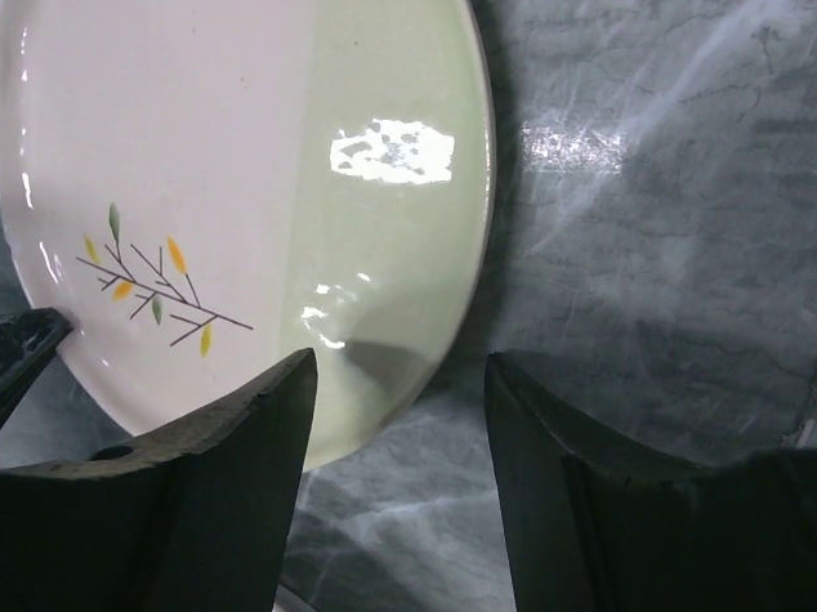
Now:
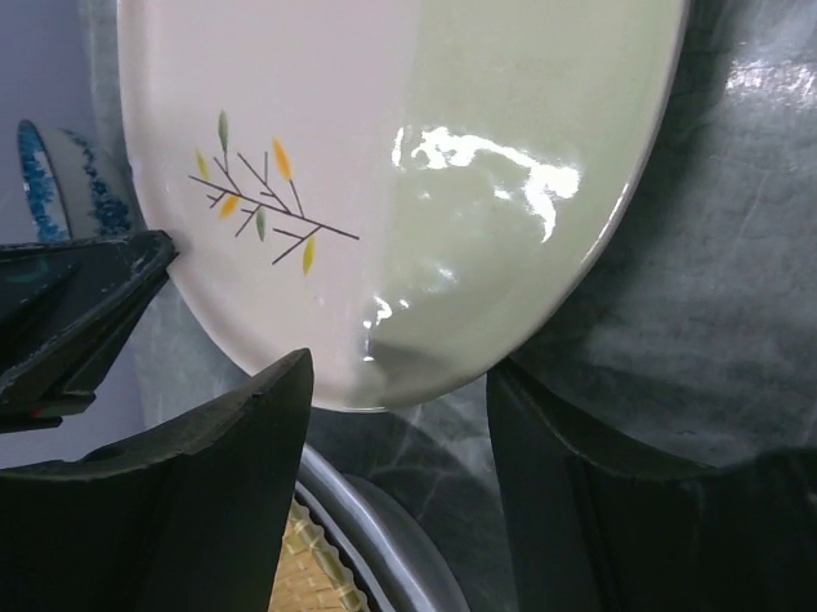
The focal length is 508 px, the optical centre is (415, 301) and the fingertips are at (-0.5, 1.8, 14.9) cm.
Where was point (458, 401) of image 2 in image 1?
[345, 481]
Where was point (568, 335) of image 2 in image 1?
[442, 416]
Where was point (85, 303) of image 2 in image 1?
out of view
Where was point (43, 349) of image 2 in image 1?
out of view
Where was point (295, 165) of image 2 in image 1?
[190, 261]
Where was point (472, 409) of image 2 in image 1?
[360, 487]
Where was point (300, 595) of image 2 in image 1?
out of view
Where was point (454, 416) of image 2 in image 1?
[342, 496]
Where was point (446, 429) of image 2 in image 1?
[335, 509]
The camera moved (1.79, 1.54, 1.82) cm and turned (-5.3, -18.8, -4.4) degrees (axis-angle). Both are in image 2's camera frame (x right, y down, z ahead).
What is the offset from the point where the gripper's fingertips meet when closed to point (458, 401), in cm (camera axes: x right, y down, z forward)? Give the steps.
Same point in image 1: (345, 481)
Lens distortion: small
Without the rotation = (345, 481) rotated by (5.3, 18.8, 4.4) degrees = (501, 431)
Parallax in x = 501 - 458 = 43 px
Pixels from centre = 501 - 415 = 86 px
Depth = (focal length * move right - pixels from centre * move ahead) / parallax = (508 * 1.79 - 86 * 1.82) / 43 = (909.32 - 156.52) / 43 = 752.8 / 43 = 17.5 cm
Right of the camera = (x - centre x) * depth / focal length = (458 - 415) * 17.5 / 508 = 1.5 cm
Down from the camera = (y - centre y) * depth / focal length = (401 - 301) * 17.5 / 508 = 3.4 cm
Offset = (right, down, depth) - fingertips = (1.5, 3.4, 17.5) - (-0.5, 1.8, 14.9) = (2.0, 1.6, 2.6) cm
Between the fingers? no
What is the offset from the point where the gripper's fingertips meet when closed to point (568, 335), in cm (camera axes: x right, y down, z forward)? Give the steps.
Same point in image 1: (442, 416)
Lens distortion: small
Without the rotation = (442, 416) rotated by (5.3, 18.8, 4.4) degrees = (609, 382)
Parallax in y = 382 - 335 = 47 px
Pixels from centre = 382 - 301 = 81 px
Depth = (focal length * move down - pixels from centre * move ahead) / parallax = (508 * 1.54 - 81 * 1.82) / 47 = (782.32 - 147.42) / 47 = 634.9 / 47 = 13.5 cm
Right of the camera = (x - centre x) * depth / focal length = (568 - 415) * 13.5 / 508 = 4.1 cm
Down from the camera = (y - centre y) * depth / focal length = (335 - 301) * 13.5 / 508 = 0.9 cm
Offset = (right, down, depth) - fingertips = (4.1, 0.9, 13.5) - (-0.5, 1.8, 14.9) = (4.6, -0.9, -1.4) cm
Between the fingers? maybe
